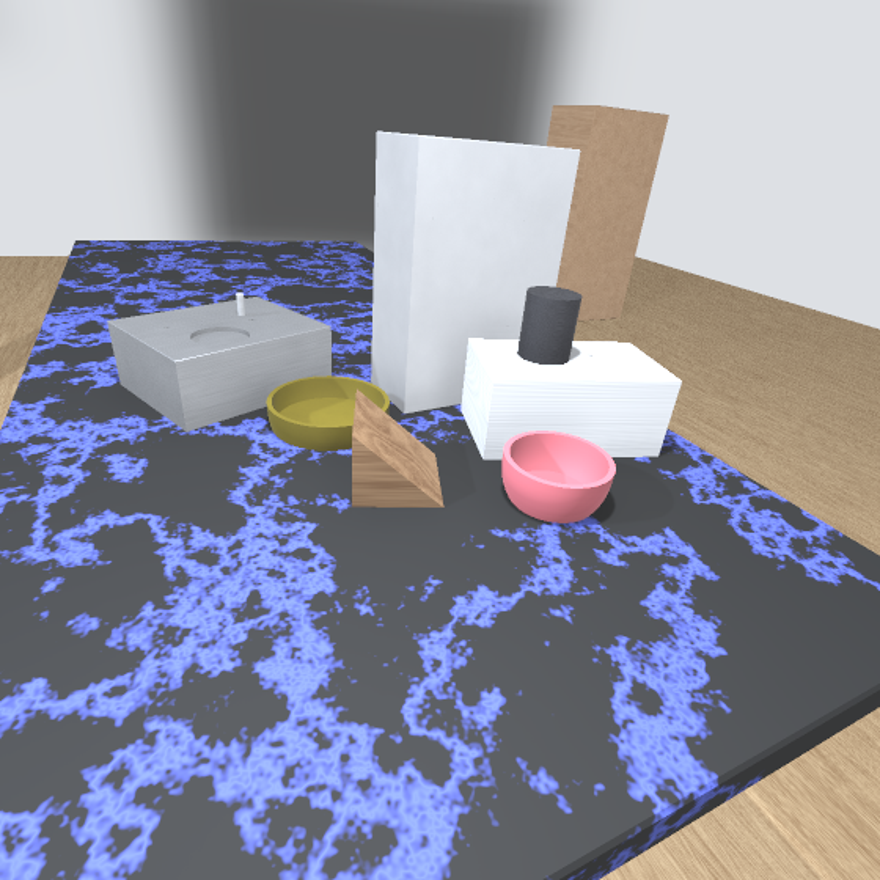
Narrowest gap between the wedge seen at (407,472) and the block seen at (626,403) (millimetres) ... 39
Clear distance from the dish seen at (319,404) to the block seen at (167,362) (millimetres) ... 10
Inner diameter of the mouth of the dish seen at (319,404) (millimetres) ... 99
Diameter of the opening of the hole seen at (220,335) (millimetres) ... 50
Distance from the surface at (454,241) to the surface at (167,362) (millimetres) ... 258
